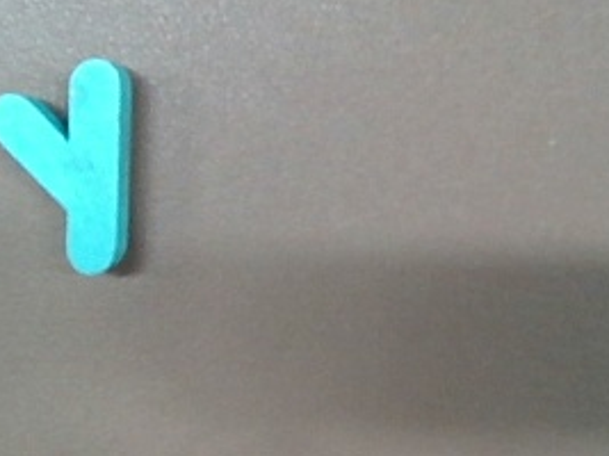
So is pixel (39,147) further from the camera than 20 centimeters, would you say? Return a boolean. false
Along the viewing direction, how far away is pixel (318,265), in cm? 15.0 centimeters
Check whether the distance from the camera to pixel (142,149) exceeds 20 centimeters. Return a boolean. false
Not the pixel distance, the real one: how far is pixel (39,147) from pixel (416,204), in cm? 6.3 centimeters
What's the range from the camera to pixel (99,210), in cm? 14.5 centimeters
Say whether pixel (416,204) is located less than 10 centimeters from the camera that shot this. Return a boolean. false
